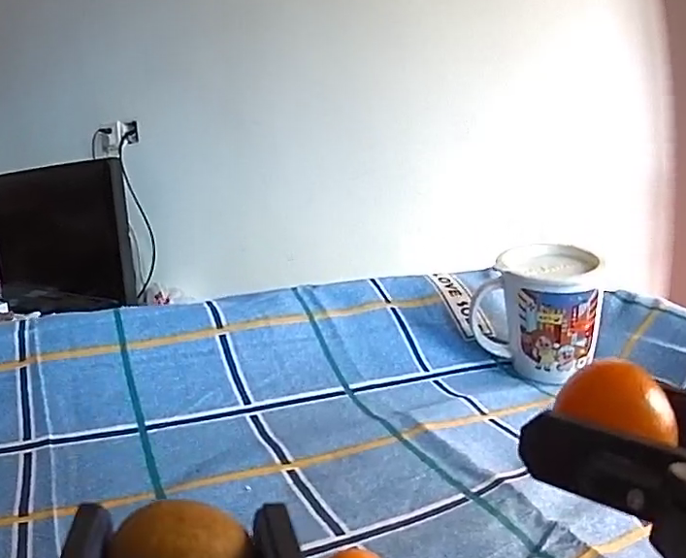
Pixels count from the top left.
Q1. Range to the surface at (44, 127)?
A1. It's roughly 1.911 metres from the lens.

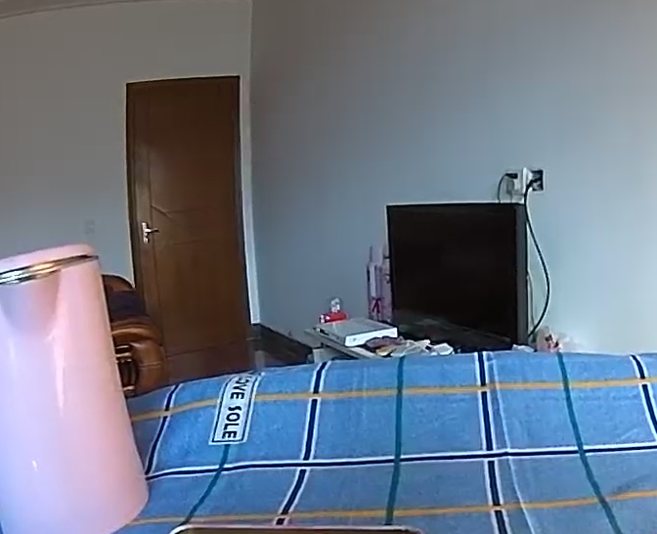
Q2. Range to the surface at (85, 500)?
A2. It's roughly 0.399 metres from the lens.

